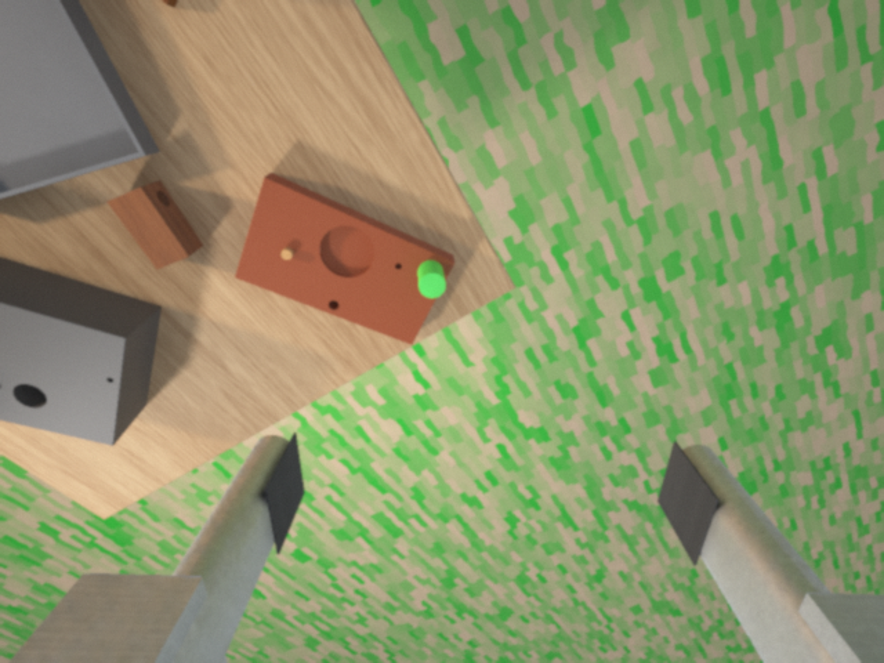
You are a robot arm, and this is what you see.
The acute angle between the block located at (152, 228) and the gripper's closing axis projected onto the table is 69°.
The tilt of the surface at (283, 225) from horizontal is 0°.
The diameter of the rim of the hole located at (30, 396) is 0.027 m.
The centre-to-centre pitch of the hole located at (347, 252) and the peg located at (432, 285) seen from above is 0.077 m.
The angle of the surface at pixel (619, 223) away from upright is 90°.
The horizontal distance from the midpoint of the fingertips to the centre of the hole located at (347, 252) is 0.084 m.
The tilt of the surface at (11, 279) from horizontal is 90°.
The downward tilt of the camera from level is 61°.
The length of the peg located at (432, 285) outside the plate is 0.033 m.
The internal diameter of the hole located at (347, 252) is 0.049 m.
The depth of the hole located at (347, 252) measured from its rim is 0.007 m.
